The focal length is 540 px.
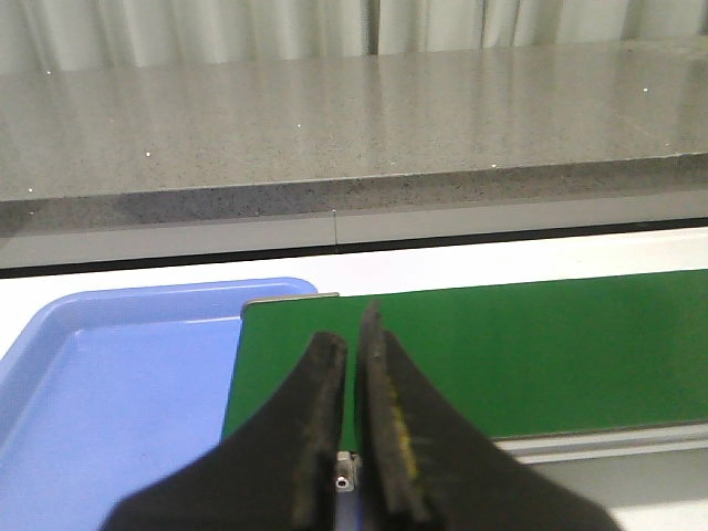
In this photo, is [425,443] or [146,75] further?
[146,75]

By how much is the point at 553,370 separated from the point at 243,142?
486 millimetres

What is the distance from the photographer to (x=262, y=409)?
0.270 ft

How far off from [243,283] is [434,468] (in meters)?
0.47

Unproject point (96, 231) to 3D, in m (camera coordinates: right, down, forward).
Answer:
(-0.283, -0.010, 0.599)

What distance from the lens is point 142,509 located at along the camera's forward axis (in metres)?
0.06

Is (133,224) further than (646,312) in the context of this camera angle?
Yes

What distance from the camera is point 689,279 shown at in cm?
43.1

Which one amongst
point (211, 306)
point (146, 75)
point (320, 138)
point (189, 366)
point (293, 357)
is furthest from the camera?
point (146, 75)

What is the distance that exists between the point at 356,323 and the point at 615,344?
18.1 centimetres

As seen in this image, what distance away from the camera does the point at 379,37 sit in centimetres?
107.3

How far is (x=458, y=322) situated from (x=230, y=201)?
297 millimetres

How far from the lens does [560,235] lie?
0.63m

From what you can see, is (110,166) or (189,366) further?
(110,166)

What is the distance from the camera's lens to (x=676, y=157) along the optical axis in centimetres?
57.7

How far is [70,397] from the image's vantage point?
45.0 cm

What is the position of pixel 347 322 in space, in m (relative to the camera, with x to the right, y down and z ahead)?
(-0.005, 0.062, 0.410)

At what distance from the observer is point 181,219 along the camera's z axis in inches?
23.45

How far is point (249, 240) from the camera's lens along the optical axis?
618mm

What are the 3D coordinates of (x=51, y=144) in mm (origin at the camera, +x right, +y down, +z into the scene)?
(-406, -129, 731)

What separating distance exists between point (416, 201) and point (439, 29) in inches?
23.92

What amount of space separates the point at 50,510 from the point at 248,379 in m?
0.16

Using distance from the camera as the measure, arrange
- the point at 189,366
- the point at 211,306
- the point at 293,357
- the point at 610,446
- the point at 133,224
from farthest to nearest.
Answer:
the point at 133,224 > the point at 211,306 > the point at 189,366 > the point at 293,357 > the point at 610,446
